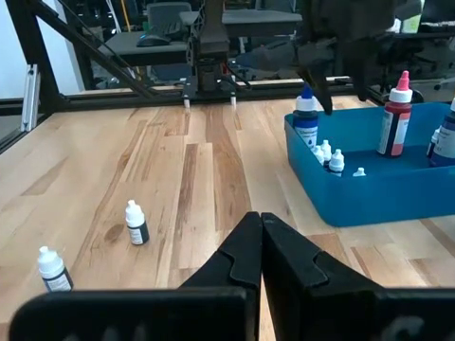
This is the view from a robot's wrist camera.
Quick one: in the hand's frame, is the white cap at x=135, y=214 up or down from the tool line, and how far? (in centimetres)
down: 9.0
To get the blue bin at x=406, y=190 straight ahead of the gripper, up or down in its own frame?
down
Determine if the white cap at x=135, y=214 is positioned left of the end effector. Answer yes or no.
Yes
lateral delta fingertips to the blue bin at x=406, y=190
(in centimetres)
right: 16.2
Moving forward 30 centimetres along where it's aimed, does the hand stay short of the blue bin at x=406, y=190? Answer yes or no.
No
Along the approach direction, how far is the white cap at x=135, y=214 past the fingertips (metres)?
0.173
